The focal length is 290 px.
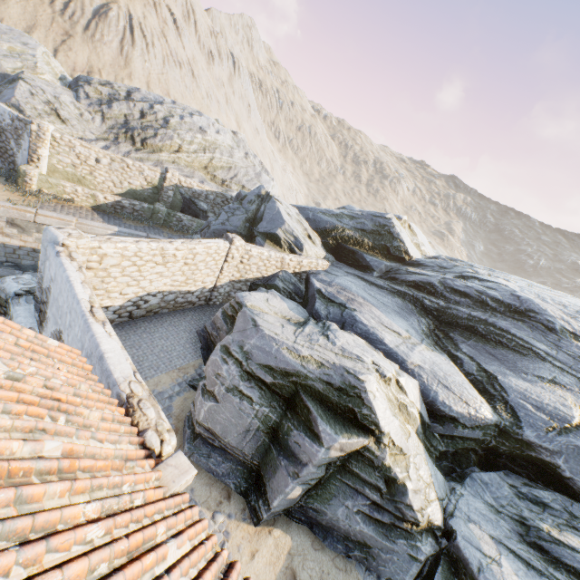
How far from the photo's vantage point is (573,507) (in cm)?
771

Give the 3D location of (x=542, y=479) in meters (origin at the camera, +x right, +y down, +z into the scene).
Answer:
(7.38, 5.55, 8.48)

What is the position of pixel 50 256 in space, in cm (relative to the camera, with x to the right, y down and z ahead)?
(-546, -77, 661)

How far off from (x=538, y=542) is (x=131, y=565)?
9.32m

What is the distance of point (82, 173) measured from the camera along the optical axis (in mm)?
15508

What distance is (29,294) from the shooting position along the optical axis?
25.3 feet

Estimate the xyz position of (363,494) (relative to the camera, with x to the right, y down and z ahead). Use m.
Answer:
(1.70, 4.70, 6.68)

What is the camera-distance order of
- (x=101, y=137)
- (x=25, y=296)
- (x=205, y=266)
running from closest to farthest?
1. (x=25, y=296)
2. (x=205, y=266)
3. (x=101, y=137)

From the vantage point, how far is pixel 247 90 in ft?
253

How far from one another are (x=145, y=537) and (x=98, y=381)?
126 inches

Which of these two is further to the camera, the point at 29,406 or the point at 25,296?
the point at 25,296

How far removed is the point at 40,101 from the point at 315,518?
1005 inches

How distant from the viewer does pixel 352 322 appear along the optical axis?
11.1 metres

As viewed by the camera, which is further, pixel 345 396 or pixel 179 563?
pixel 345 396

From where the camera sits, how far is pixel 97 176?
15.9m

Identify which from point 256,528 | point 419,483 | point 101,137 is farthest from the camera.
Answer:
point 101,137

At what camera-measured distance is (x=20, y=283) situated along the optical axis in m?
7.63

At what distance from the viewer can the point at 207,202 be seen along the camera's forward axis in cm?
1945

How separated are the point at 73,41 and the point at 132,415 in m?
52.9

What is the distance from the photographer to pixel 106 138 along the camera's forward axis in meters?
19.7

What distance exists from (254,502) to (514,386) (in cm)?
901

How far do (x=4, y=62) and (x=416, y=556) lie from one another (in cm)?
3240
